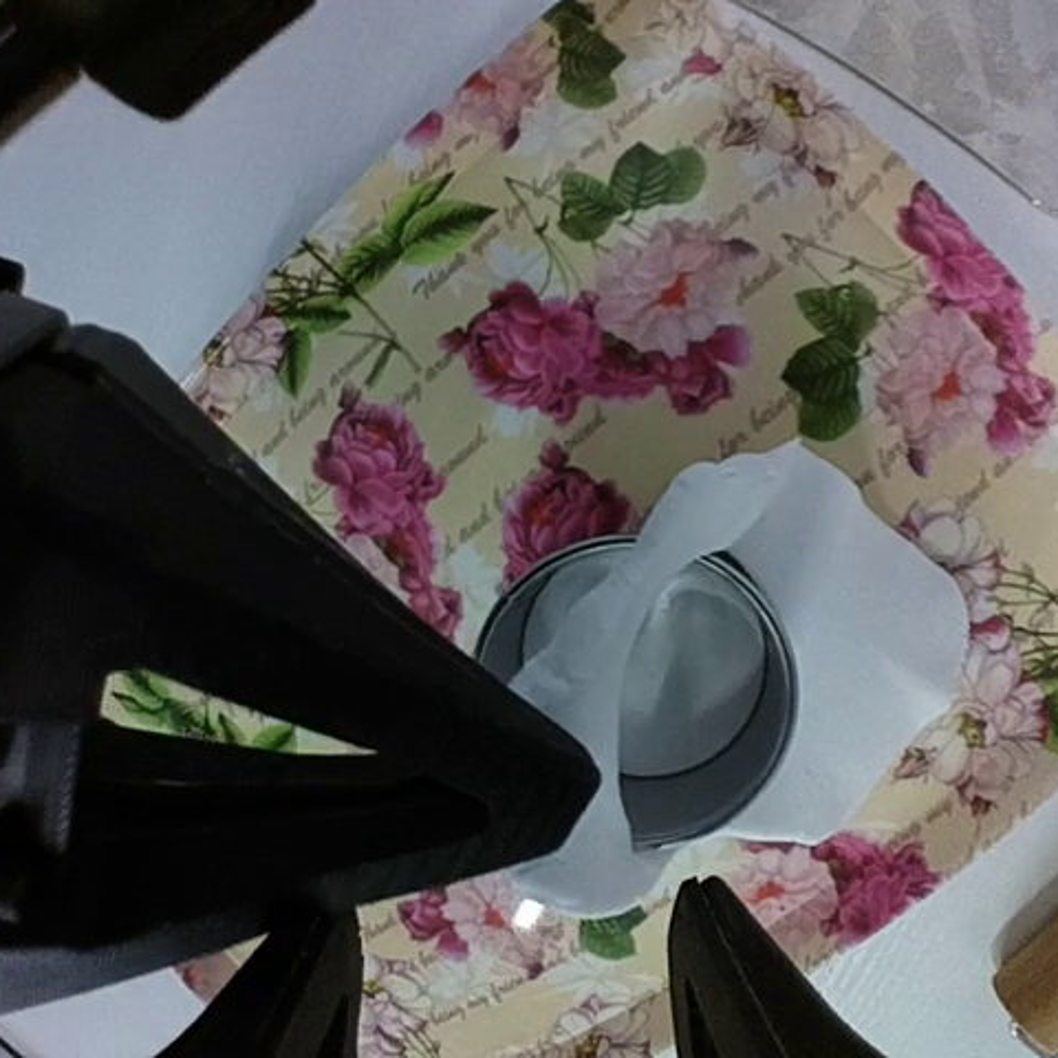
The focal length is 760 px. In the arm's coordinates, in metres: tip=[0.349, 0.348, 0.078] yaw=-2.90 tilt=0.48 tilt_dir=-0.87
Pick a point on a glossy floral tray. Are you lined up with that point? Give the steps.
Glossy floral tray: at (638, 263)
Where the gripper would land: (610, 735)
Offset right in the image ≈ 0.007 m
Offset up in the image ≈ 0.109 m
Image right, in the arm's axes = (cos(yaw), sin(yaw)) = (cos(-2.90), sin(-2.90)) = (-0.971, -0.239)
Image up, in the arm's axes = (-sin(yaw), cos(yaw)) = (0.239, -0.971)
Move = offset right × image right + offset up × image up = 0.007 × (-0.971, -0.239) + 0.109 × (0.239, -0.971) = (0.019, -0.108) m
New position = tip + move = (0.349, 0.348) + (0.019, -0.108) = (0.368, 0.240) m
Length of the move = √(0.019² + (-0.108)²) = 0.110 m
Lined up (within 0.02 m)? 0.110 ≥ 0.02, so no
